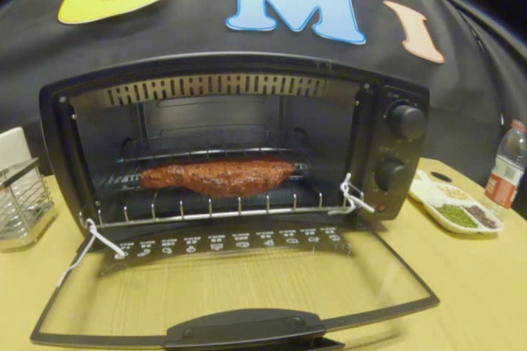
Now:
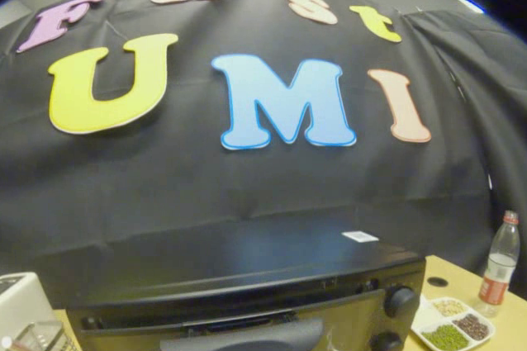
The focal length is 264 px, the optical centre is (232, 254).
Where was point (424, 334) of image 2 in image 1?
[429, 204]
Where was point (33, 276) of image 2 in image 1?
[18, 129]
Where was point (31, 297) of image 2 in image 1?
[15, 155]
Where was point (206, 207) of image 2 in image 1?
hidden
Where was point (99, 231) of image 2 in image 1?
hidden
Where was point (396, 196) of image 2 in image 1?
hidden
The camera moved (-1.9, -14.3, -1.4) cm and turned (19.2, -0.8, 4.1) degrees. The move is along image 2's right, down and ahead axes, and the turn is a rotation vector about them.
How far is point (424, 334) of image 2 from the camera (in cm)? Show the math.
Match in image 1: (429, 204)
Lens distortion: too large to triangulate
Depth ≈ 34.2 cm
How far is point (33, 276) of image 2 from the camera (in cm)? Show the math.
Match in image 1: (18, 129)
Lens distortion: too large to triangulate
Depth ≈ 39.1 cm
